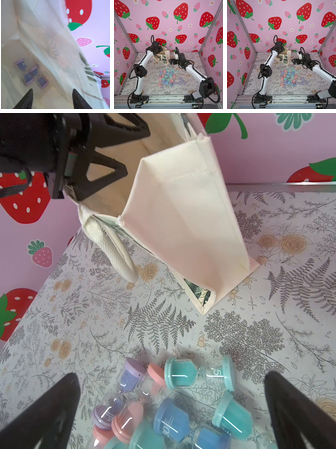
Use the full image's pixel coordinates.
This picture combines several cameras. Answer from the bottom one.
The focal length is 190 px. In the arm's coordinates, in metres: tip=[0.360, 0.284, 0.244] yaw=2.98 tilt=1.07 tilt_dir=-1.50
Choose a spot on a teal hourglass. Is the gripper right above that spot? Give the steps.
Teal hourglass: pixel (195, 371)
Going straight down, the gripper lands at: (230, 398)
Gap right in the picture ≈ -0.048 m
Gap up in the picture ≈ 0.033 m
Picture right, in the arm's axes = (cos(yaw), sin(yaw)) = (cos(2.98), sin(2.98)) = (-0.987, 0.161)
Picture up, in the arm's axes = (-sin(yaw), cos(yaw)) = (-0.161, -0.987)
Move = gap right · picture right + gap up · picture up = -0.048 · (-0.987, 0.161) + 0.033 · (-0.161, -0.987) = (0.042, -0.040) m
Target = tip + move = (0.360, 0.284) + (0.042, -0.040) = (0.402, 0.244) m
Distance to move = √(0.042² + (-0.040)²) = 0.058 m
Lined up (within 0.02 m)? 0.058 ≥ 0.02, so no
